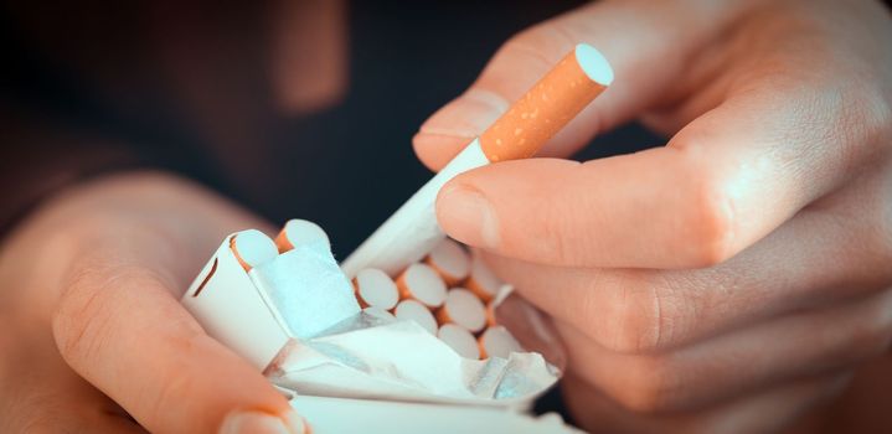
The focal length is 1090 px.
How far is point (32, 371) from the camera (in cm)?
20.1
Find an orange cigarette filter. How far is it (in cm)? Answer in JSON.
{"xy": [547, 106], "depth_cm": 17.6}
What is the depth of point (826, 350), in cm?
22.7
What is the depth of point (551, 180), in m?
0.182
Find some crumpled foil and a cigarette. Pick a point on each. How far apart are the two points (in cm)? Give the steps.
Crumpled foil: pixel (393, 345), depth ≈ 17.7 cm
Cigarette: pixel (488, 150), depth ≈ 18.5 cm
Gap in the image plane ≈ 3.6 cm
Depth gap = 18.5 − 17.7 = 0.8 cm
Straight-line distance = √(gap in the image plane² + depth gap²) = √(3.6² + 0.8²) = 3.7 cm
